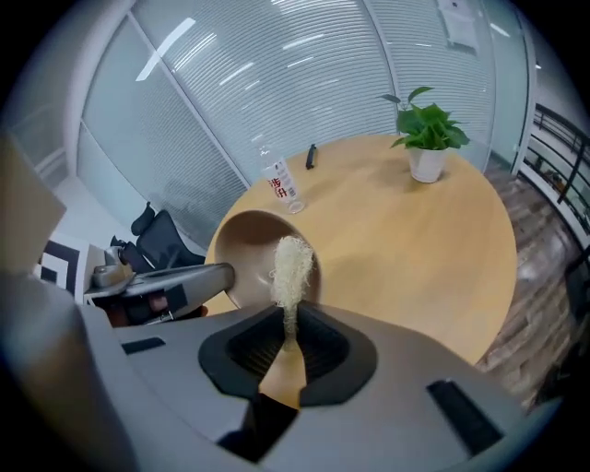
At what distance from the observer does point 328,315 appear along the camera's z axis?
8.0 centimetres

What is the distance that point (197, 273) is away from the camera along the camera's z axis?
0.106 metres

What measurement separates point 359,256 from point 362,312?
10.1 centimetres

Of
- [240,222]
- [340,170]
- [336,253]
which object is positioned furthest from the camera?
[340,170]

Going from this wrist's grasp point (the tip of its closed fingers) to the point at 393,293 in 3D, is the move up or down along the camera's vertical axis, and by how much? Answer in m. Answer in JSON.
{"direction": "down", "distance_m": 0.042}

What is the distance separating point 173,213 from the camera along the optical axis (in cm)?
118.1

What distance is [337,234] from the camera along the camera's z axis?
11.88 inches

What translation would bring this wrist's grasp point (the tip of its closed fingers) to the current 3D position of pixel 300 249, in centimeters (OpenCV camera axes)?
(1.2, -4.0, 0.6)

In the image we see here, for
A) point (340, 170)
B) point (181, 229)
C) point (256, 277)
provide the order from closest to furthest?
point (256, 277) → point (340, 170) → point (181, 229)

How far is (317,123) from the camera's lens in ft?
2.130

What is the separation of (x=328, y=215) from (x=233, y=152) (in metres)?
0.801

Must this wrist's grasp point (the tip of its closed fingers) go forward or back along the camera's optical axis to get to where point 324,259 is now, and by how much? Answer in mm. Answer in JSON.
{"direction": "forward", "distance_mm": 173}

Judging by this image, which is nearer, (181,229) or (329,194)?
(329,194)

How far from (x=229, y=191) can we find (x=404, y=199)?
110.2 centimetres

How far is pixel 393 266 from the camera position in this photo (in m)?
0.207

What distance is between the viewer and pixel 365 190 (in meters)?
0.347

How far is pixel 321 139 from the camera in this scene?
716 mm

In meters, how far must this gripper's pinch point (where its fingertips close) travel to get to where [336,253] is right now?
0.192

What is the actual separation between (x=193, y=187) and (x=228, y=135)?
0.566 metres

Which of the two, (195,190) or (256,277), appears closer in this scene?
(256,277)

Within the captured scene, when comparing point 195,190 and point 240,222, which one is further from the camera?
point 195,190

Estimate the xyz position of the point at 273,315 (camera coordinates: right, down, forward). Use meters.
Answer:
(-0.014, 0.056, 0.086)

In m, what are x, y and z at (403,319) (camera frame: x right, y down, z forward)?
(0.158, 0.126, 0.153)

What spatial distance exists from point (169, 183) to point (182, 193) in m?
0.156

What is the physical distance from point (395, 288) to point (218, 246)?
26.0 centimetres

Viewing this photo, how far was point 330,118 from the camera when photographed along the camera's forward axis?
0.625m

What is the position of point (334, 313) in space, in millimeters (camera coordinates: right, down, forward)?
(26, 54, 83)
